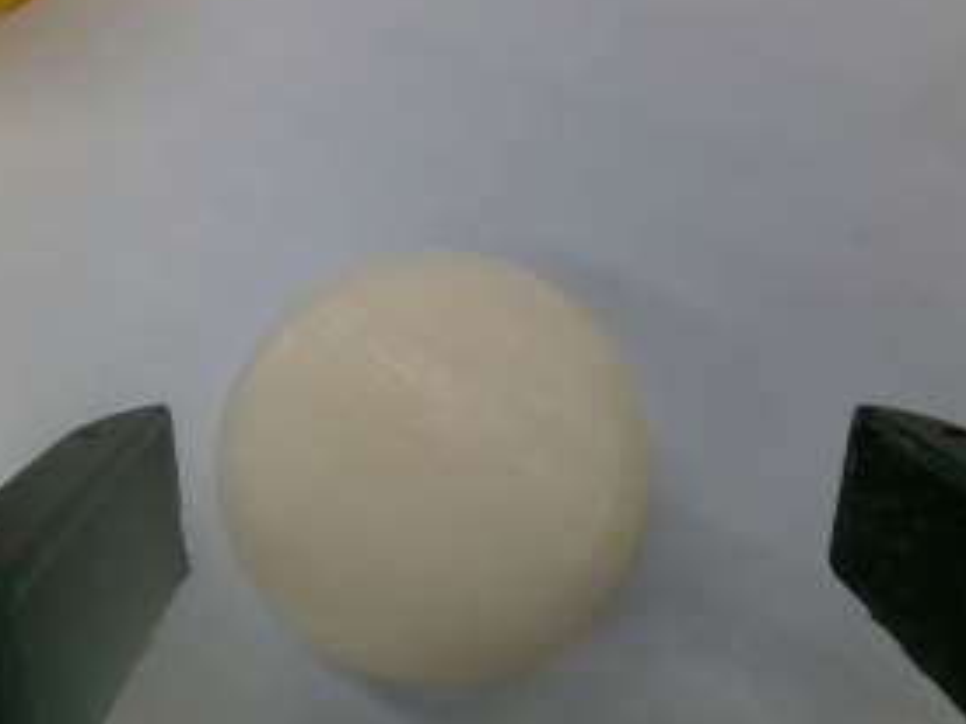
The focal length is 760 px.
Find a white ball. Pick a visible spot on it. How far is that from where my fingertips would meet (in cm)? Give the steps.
Where the fingertips would meet: at (496, 435), depth: about 11.2 cm
White ball: at (435, 452), depth: about 11.0 cm
Forward = object depth - fingertip depth = 11.0 - 11.2 = -0.2 cm
Right of the fingertips: about -0.9 cm
Down from the fingertips: about 0.2 cm
Straight-line distance = sqrt(forward^2 + right^2 + down^2) = sqrt((-0.2)^2 + (-0.9)^2 + 0.2^2) = 0.9 cm
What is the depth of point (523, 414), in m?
0.110
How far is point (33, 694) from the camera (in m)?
0.064
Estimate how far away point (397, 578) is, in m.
0.106
